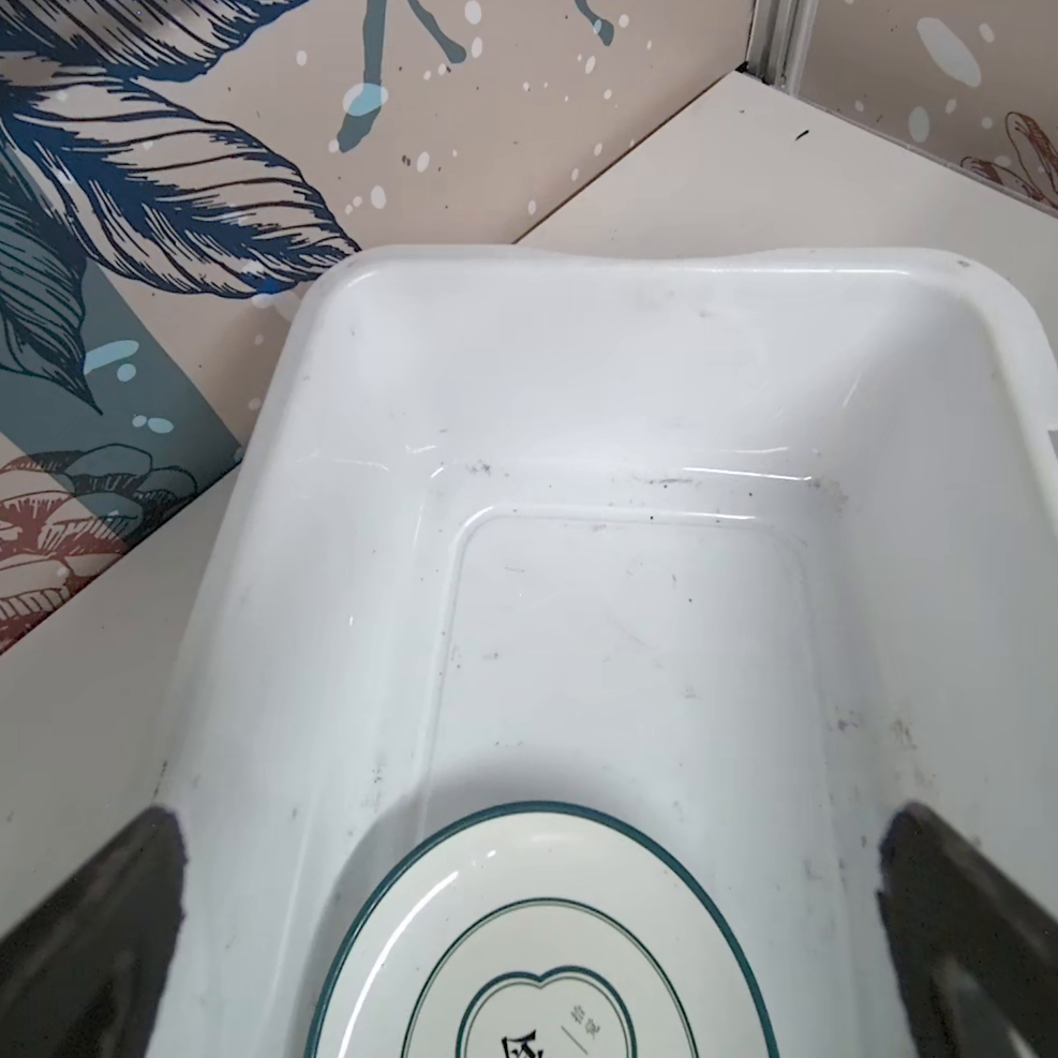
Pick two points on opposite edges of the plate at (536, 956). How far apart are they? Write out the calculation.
Physical size ≈ 16.1 cm
Opposite edges: (343, 943), (736, 943)
Apparent size = 736 − 343 = 393 px
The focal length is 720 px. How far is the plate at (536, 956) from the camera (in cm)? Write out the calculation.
Depth = focal length × physical size ÷ apparent size = 720 × 16.1 ÷ 393 = 29.5 cm
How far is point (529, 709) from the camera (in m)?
0.369
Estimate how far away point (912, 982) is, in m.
0.087
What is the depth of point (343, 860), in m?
0.335
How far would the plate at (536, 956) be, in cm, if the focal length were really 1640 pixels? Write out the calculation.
Depth = focal length × physical size ÷ apparent size = 1640 × 16.1 ÷ 393 = 67.2 cm
